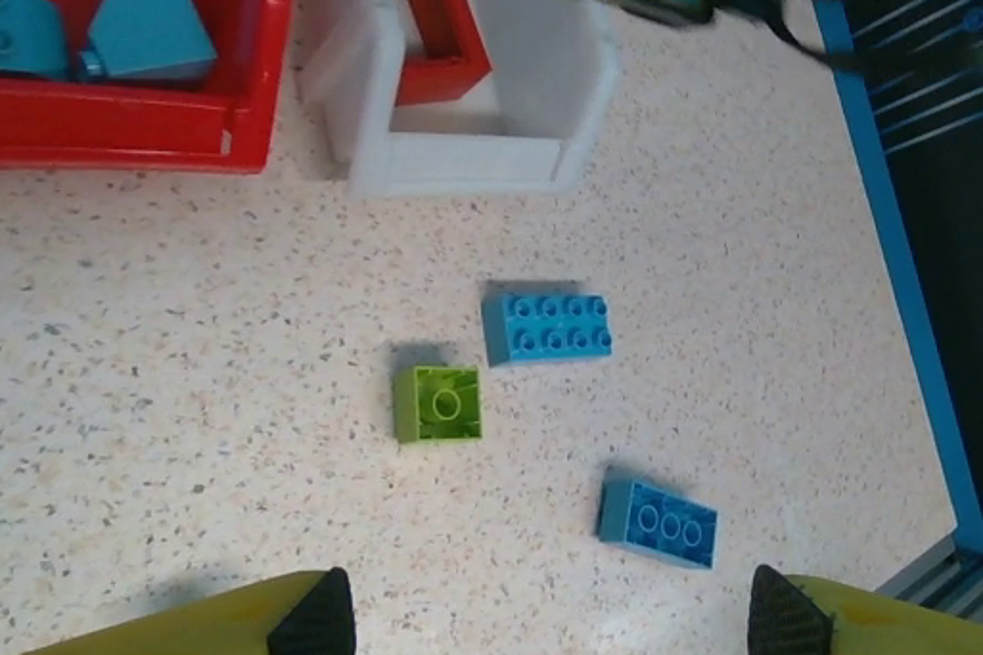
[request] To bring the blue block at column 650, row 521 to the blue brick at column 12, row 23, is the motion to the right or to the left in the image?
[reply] left
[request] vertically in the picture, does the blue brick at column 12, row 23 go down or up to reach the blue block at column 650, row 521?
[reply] down
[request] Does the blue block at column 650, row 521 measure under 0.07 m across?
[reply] yes
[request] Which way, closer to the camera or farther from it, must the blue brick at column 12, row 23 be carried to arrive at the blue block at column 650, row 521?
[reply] farther
